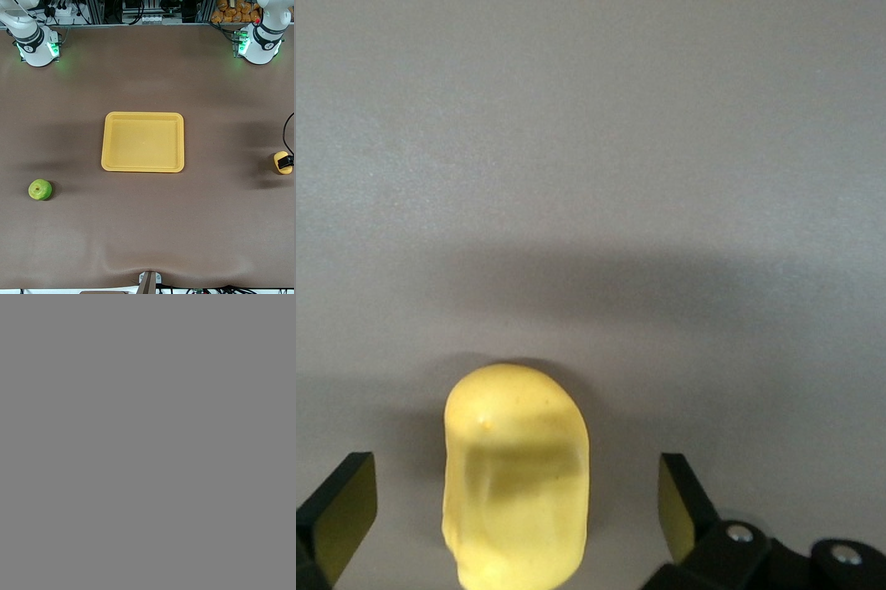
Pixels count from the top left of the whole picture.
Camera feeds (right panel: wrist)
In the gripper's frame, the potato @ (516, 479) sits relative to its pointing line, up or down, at 0.8 cm up.
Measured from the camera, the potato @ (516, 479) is 15.1 cm away.
